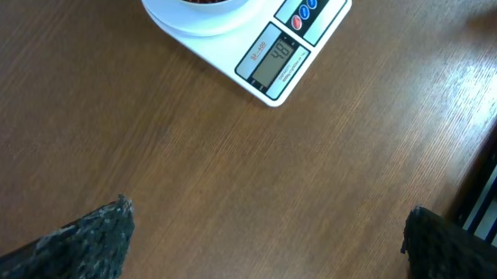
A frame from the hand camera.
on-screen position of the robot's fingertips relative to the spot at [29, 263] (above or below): Above.
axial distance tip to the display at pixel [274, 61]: 239 mm.
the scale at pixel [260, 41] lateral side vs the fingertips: Left.
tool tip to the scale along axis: 247 mm.
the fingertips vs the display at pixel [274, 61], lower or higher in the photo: Lower.
